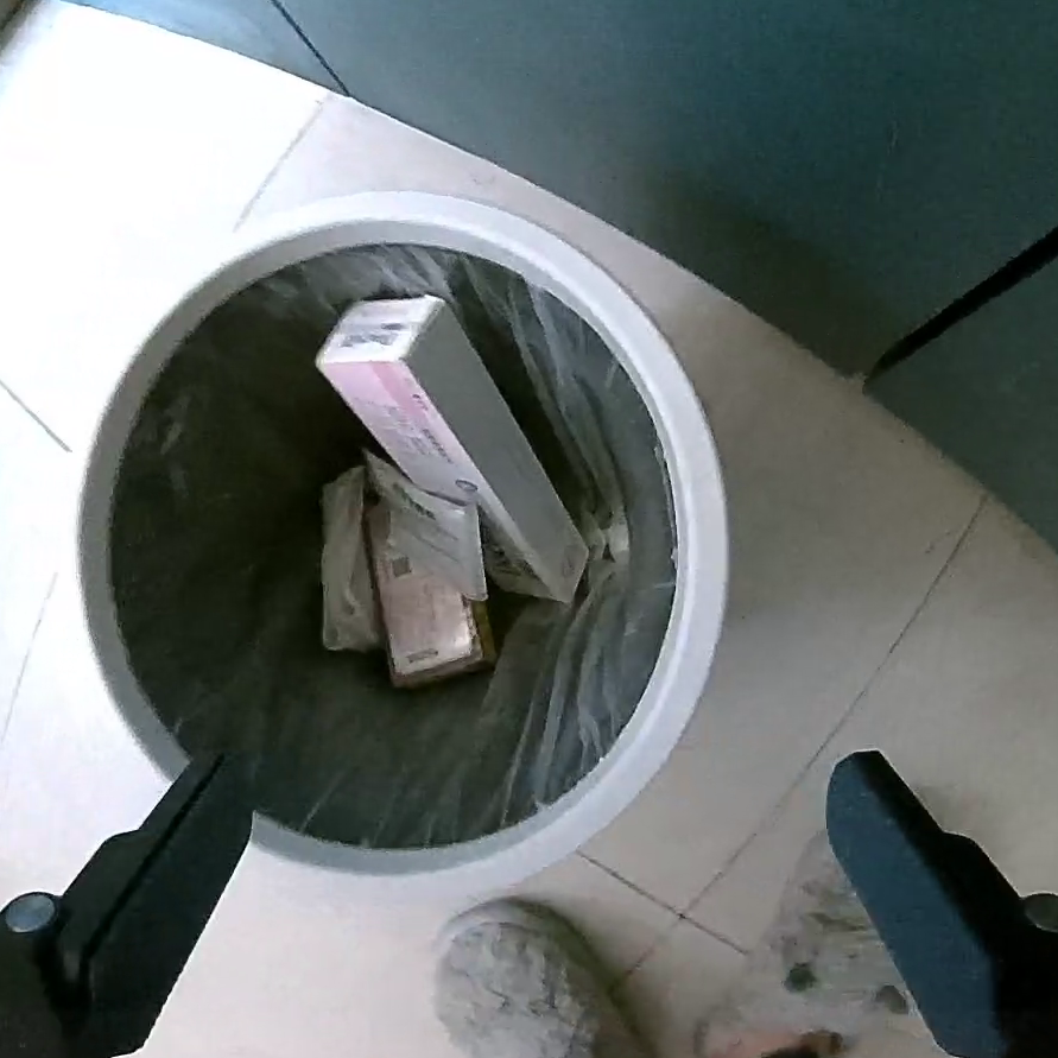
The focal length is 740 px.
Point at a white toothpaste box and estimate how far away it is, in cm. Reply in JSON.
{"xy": [400, 359], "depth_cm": 24.8}
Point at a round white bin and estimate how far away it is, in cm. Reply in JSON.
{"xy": [493, 236], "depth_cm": 21.3}
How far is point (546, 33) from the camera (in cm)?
20.0
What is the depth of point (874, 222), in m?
0.197
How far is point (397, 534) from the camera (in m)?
0.383
